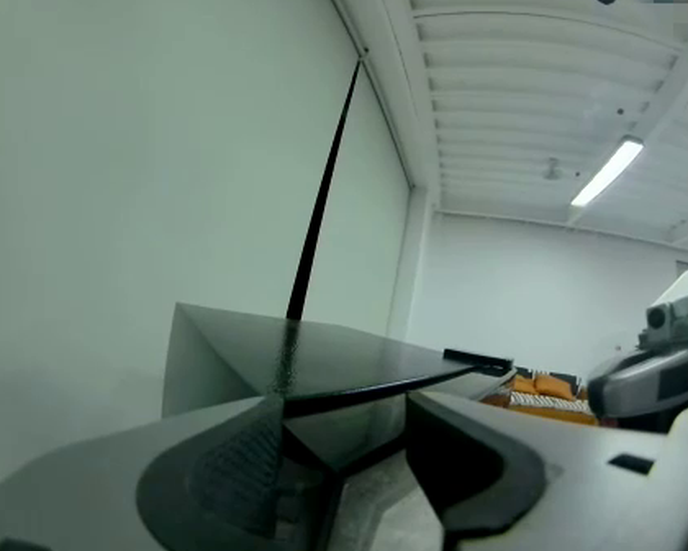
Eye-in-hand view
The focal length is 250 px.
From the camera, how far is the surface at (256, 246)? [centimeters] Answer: Close to 82.2cm.
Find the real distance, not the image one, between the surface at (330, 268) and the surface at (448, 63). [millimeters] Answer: It comes to 1793mm.
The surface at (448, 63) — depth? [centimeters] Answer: Depth: 143.8cm.
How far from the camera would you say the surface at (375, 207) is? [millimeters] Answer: 1834mm or so.
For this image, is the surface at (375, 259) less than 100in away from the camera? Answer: yes
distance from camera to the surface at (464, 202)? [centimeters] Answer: The camera is 350.3cm from the surface at (464, 202).
